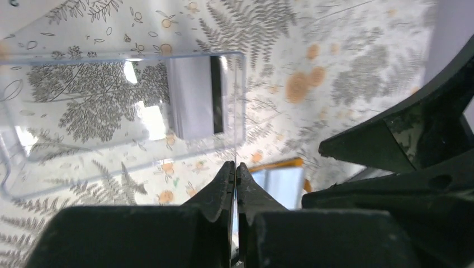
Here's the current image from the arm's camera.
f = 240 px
How should I move, left or right, to get my gripper in line with the white credit card at column 20, row 11?
The white credit card at column 20, row 11 lies to the gripper's left.
What distance separates the white credit card at column 20, row 11 from the camera?
In camera coordinates, the white credit card at column 20, row 11 has a depth of 18.3 centimeters.
